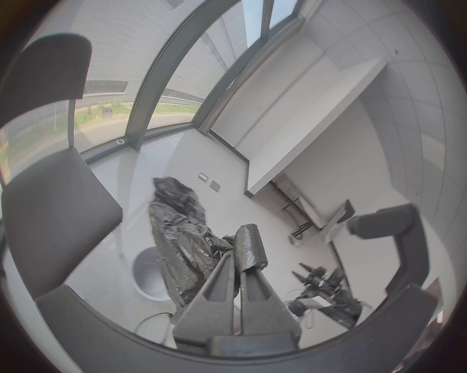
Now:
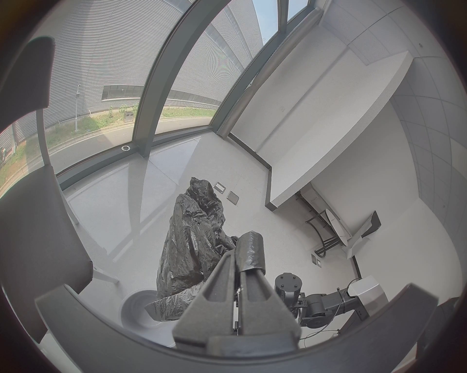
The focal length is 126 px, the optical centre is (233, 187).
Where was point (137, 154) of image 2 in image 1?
[129, 147]
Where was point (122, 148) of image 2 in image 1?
[117, 142]
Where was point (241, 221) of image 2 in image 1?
[223, 205]
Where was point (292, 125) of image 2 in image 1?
[268, 123]
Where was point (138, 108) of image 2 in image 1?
[133, 104]
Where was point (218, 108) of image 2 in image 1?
[200, 106]
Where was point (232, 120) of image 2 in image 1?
[213, 117]
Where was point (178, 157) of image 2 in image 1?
[165, 150]
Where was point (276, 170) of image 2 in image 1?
[253, 163]
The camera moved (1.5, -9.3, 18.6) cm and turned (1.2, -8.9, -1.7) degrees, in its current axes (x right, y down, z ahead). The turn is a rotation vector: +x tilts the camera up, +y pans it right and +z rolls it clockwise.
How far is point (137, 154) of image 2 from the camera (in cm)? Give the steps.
Match in image 1: (129, 147)
Lens distortion: too large to triangulate
Depth by eye ≈ 88.3 cm
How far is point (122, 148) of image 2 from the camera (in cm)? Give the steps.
Match in image 1: (117, 142)
Lens distortion: too large to triangulate
Depth by eye ≈ 74.8 cm
